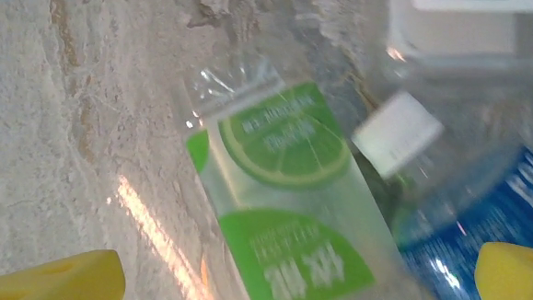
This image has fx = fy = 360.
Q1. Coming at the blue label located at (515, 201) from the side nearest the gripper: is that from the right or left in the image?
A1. Left.

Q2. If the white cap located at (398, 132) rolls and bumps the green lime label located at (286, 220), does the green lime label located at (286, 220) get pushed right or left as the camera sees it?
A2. Left.

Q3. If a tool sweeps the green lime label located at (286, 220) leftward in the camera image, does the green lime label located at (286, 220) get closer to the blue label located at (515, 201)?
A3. No.

